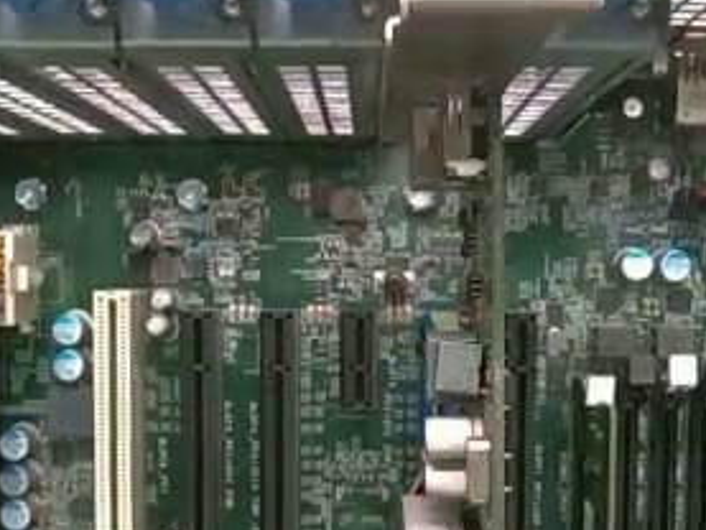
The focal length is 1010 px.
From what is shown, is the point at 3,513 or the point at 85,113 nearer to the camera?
the point at 85,113

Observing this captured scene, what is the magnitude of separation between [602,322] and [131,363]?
121 millimetres

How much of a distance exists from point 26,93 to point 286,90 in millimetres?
50

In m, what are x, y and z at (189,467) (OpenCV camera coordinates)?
(-0.042, 0.053, 0.258)

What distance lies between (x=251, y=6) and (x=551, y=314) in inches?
5.34

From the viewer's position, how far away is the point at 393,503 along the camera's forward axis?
25.9 cm

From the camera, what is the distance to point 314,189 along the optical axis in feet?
0.856

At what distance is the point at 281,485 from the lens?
0.253 meters

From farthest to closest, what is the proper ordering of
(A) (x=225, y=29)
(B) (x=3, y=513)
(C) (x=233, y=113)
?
1. (B) (x=3, y=513)
2. (C) (x=233, y=113)
3. (A) (x=225, y=29)

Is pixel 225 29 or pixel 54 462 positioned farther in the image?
pixel 54 462

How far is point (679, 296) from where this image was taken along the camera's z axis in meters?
0.259

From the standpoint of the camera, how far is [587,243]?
26.0 cm

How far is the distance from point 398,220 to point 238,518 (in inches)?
3.48

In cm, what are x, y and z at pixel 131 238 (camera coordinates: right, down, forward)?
(-5.5, -0.6, 25.1)

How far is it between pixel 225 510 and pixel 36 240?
0.279 ft

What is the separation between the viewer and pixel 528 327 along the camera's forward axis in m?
0.251

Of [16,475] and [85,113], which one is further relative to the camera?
[16,475]

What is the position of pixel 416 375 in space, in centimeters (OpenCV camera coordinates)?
(1.7, 2.9, 25.9)

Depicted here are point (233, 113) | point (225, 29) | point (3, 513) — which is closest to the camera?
point (225, 29)

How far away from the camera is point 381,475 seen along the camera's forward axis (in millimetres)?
260

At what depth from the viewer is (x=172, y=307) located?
259 millimetres

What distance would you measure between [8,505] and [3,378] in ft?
0.108

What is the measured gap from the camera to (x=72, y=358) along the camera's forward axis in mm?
254
